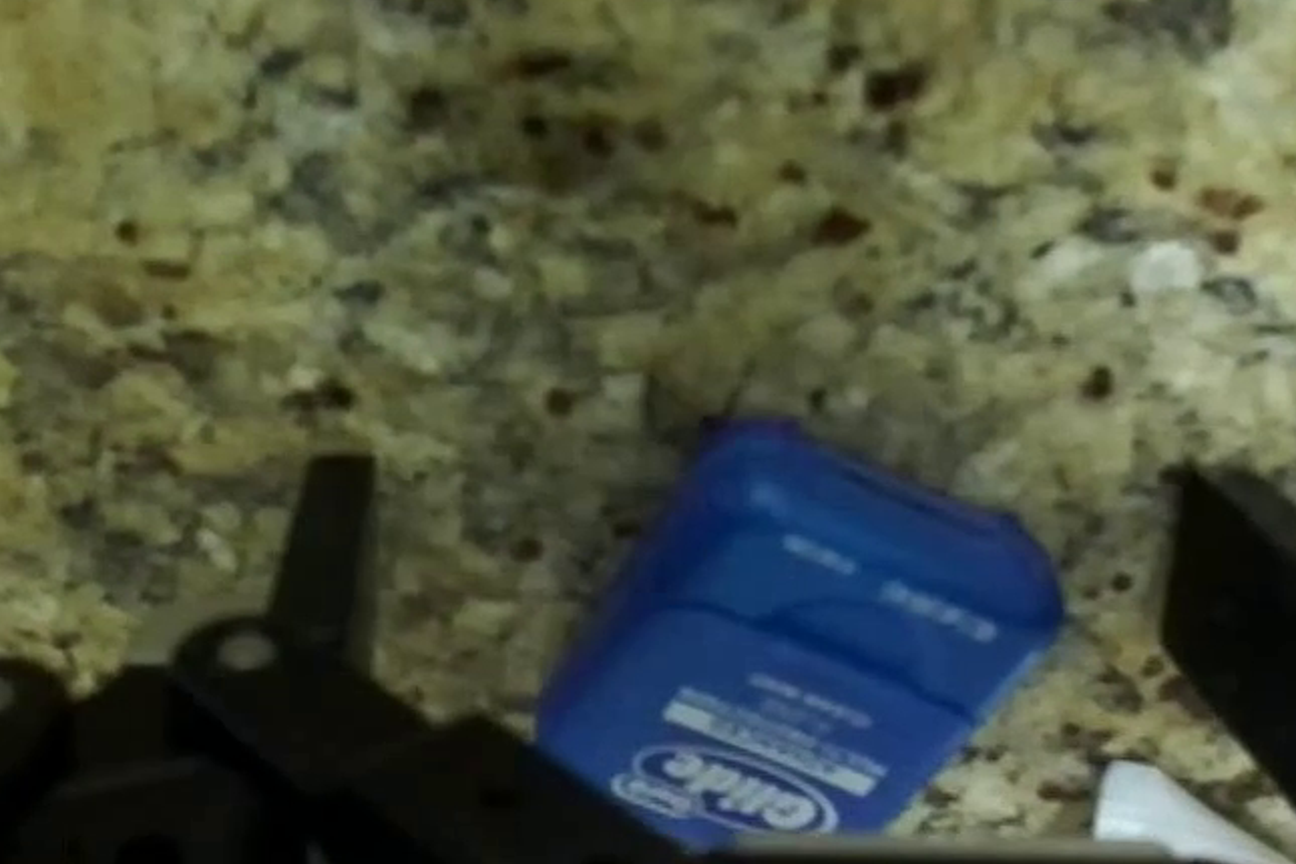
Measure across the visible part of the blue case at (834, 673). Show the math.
Real span ≈ 4.0 cm
Edges: (636, 541), (955, 754)
Span in pixels = √((955 − 636)² + (754 − 541)²) = 384 px
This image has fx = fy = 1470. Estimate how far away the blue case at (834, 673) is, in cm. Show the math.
Distance = focal length × real span / span in pixels = 1470 × 4.0 / 384 = 15.3 cm
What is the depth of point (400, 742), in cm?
9.7
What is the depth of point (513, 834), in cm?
8.8
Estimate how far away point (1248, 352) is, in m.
0.148
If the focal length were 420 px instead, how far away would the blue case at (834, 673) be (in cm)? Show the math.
Distance = focal length × real span / span in pixels = 420 × 4.0 / 384 = 4.4 cm
